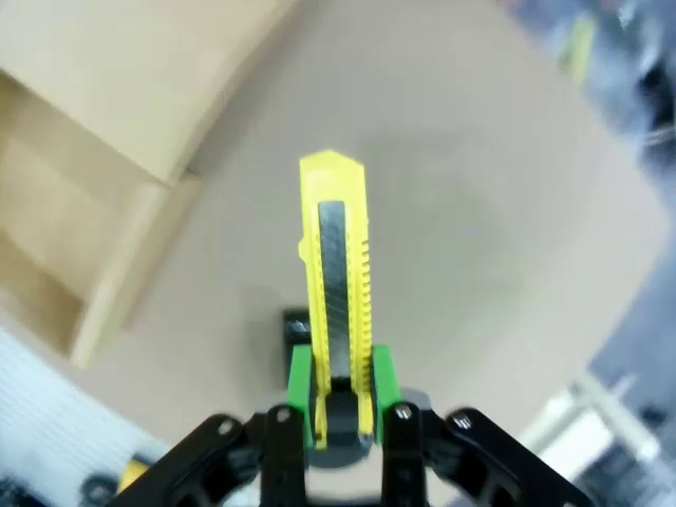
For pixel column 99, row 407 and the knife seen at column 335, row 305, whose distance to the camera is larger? Pixel column 99, row 407.
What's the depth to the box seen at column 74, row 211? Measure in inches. ~12.4 in.
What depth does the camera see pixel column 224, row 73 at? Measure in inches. ~8.6 in.
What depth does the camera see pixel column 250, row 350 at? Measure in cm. ~36.5 cm.
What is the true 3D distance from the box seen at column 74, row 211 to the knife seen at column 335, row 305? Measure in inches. ~12.8 in.
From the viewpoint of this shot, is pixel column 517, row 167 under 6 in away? No.
